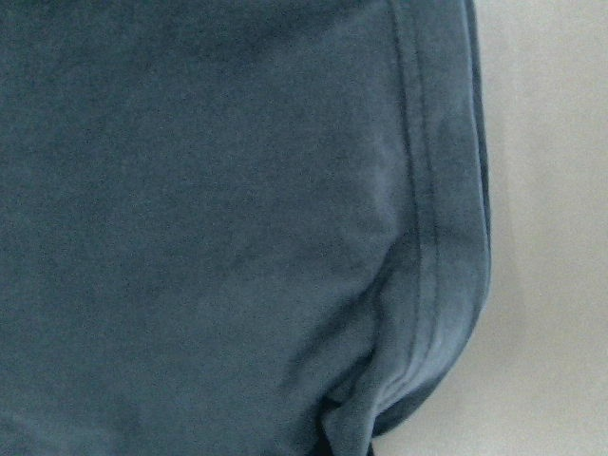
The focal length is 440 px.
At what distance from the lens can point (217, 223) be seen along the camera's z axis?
15.2cm

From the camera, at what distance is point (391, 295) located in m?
0.149

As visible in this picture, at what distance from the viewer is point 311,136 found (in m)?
0.148

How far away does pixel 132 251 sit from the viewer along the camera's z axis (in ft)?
0.502

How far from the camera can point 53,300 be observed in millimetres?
153

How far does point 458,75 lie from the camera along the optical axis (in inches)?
5.72

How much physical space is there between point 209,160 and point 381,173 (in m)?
0.059

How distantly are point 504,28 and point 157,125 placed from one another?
12.4 centimetres

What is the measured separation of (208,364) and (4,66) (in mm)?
123

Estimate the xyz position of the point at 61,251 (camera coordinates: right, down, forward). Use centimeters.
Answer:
(-8.5, 0.9, 15.3)

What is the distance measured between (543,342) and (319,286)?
0.085 m

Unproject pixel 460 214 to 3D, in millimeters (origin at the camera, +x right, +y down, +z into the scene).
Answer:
(53, -4, 149)

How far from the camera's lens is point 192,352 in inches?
6.01

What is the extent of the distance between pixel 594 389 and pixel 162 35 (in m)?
0.197

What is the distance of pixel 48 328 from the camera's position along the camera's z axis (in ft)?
0.501

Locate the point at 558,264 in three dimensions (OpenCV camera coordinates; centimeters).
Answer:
(9.0, 1.4, 15.7)

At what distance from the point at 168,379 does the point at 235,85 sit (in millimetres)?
104

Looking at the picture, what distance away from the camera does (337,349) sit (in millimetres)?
152
